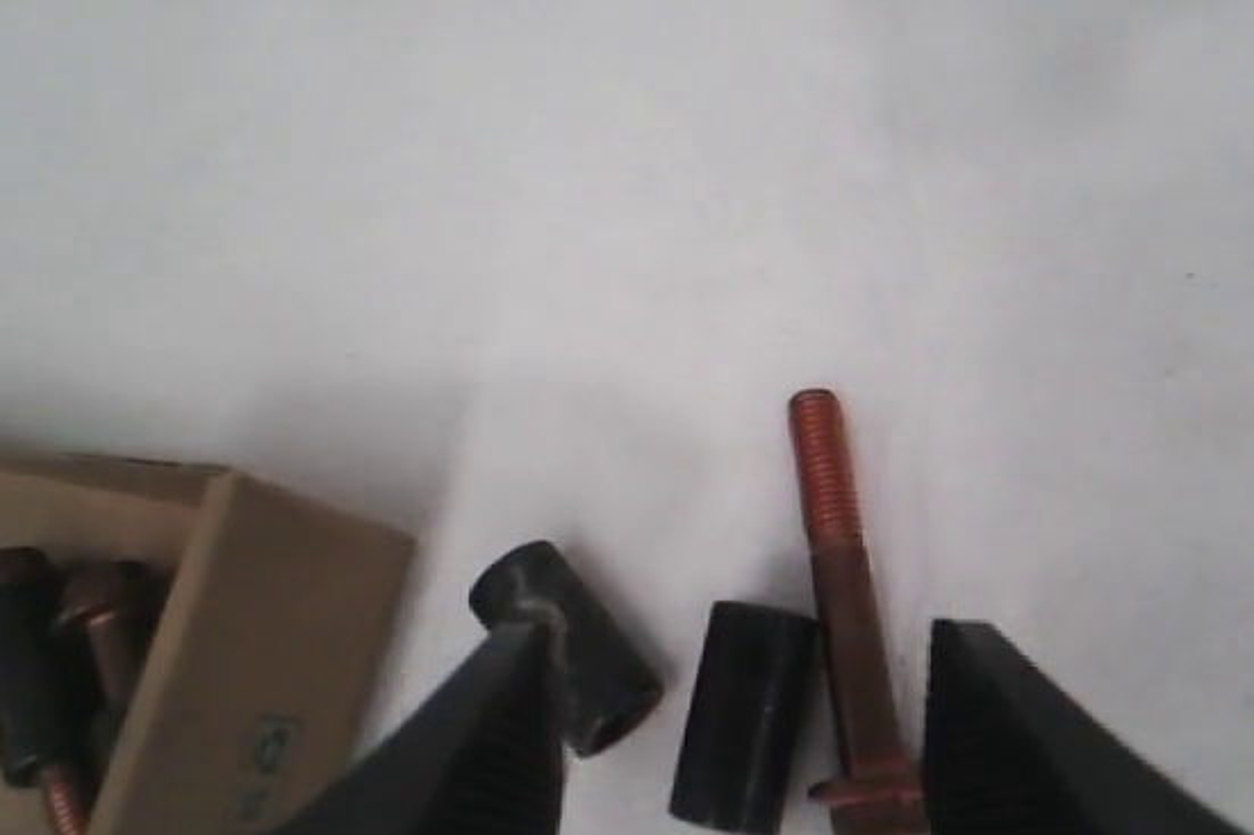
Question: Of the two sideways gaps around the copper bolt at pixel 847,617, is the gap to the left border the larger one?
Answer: yes

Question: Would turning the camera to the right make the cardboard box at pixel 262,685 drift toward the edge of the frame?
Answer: yes

